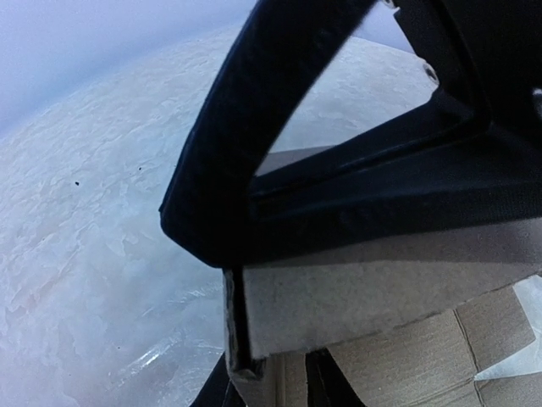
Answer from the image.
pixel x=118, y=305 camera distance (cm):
15.6
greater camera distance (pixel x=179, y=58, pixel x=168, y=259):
pixel x=179, y=58
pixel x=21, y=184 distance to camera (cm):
23.6
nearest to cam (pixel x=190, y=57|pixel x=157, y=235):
pixel x=157, y=235
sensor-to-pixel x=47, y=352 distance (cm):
13.0
